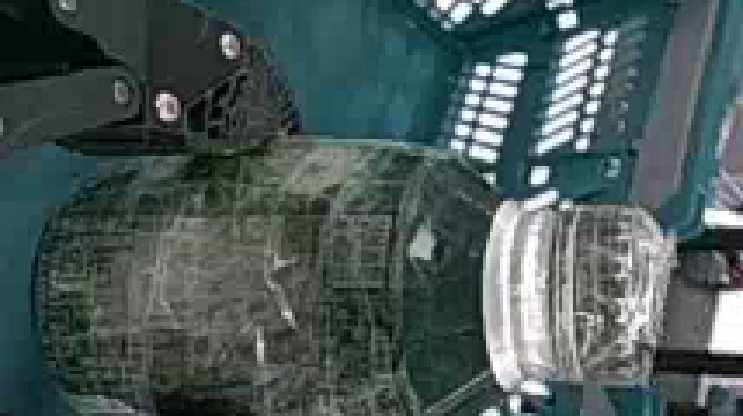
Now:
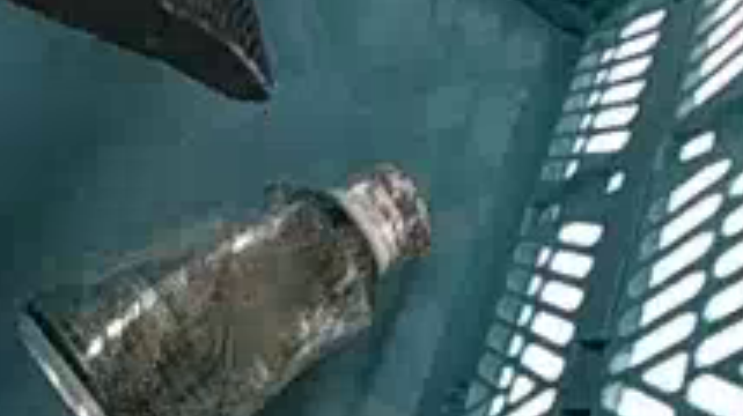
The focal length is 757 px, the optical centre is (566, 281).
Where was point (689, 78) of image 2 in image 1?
[535, 130]
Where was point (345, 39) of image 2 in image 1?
[310, 59]
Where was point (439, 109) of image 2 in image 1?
[367, 108]
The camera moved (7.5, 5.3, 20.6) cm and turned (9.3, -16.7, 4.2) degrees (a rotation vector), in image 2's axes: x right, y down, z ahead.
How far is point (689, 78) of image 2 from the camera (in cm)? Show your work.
In image 1: (535, 130)
Lens distortion: small
Corrected for the turn = (535, 130) rotated by (-9.3, 16.7, -4.2) degrees = (752, 247)
Shift in y = 247 - 78 = 169 px
Pixels from centre = 247 - 281 = -34 px
Depth = (focal length * move down - pixels from centre * move ahead) / shift = (757 * 5.3 - (-34) * 20.6) / 169 = (4012.1 - (-700.4)) / 169 = 4712.5 / 169 = 27.9 cm
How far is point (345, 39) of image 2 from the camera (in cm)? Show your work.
In image 1: (310, 59)
Lens distortion: small
Corrected for the turn = (310, 59) rotated by (-9.3, 16.7, -4.2) degrees = (534, 206)
Shift in x = 534 - 345 = 189 px
Pixels from centre = 534 - 566 = -32 px
Depth = (focal length * move right - pixels from centre * move ahead) / shift = (757 * 7.5 - (-32) * 20.6) / 189 = (5677.5 - (-659.2)) / 189 = 6336.7 / 189 = 33.5 cm
